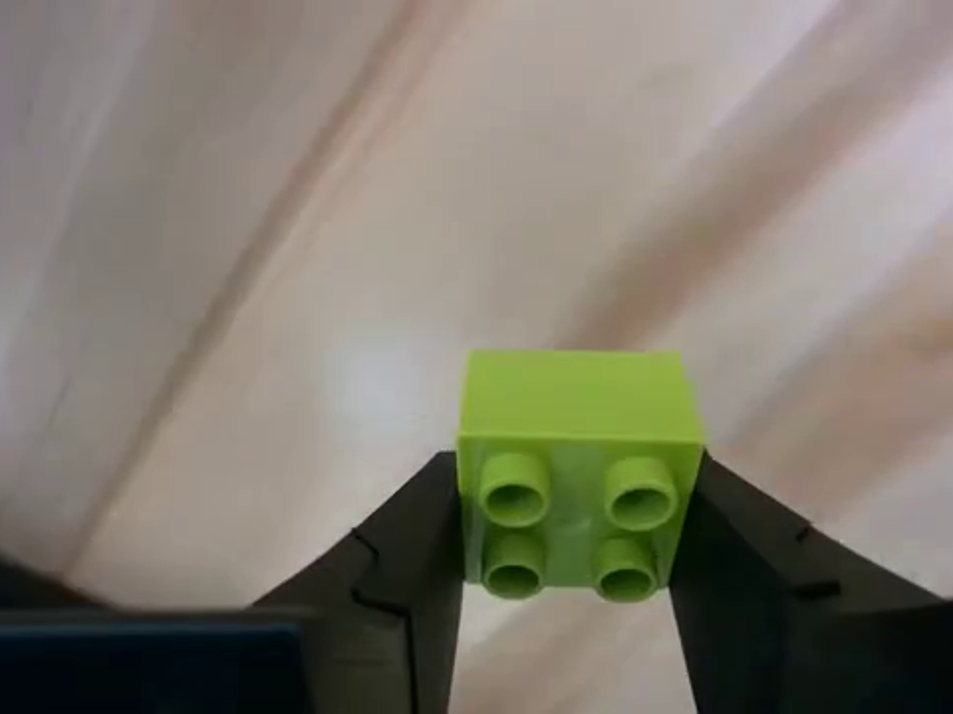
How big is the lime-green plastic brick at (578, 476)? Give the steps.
Physical size ≈ 3.1 cm
Edges: (459, 476), (695, 476)
Size in pixels = 695 - 459 = 236 px
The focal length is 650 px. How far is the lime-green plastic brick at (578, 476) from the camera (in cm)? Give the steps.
Depth = focal length · physical size / size in pixels = 650 · 3.1 / 236 = 8.5 cm
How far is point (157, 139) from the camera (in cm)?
11.1
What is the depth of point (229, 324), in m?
0.128
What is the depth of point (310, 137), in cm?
11.1
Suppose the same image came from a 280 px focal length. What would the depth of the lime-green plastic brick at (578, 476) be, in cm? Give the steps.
Depth = focal length · physical size / size in pixels = 280 · 3.1 / 236 = 3.7 cm
